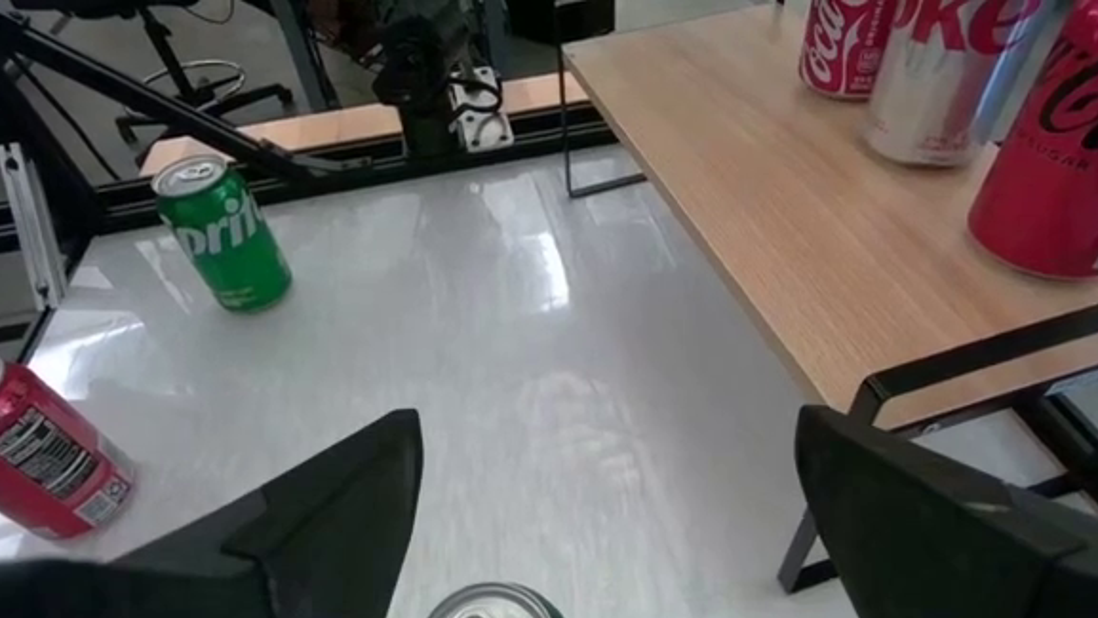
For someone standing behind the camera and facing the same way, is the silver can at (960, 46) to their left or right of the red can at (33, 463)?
Right
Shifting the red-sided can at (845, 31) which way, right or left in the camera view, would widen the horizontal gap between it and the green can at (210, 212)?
Right
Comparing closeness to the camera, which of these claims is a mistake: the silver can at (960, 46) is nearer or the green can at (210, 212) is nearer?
The green can is nearer
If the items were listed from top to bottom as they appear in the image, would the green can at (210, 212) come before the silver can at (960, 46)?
No
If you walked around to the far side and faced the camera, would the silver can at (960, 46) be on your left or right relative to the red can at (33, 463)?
Left
